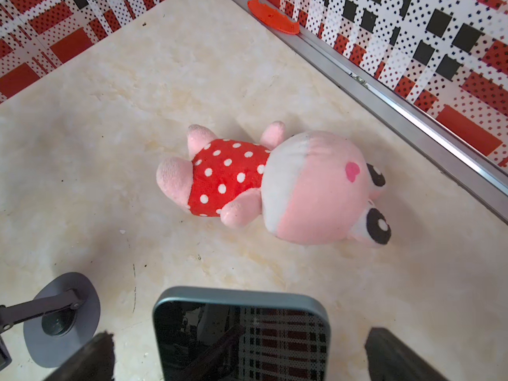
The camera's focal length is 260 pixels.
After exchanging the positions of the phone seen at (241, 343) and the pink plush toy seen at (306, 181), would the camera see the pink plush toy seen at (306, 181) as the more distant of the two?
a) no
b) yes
a)
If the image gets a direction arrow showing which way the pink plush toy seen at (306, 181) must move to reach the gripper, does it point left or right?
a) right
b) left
b)
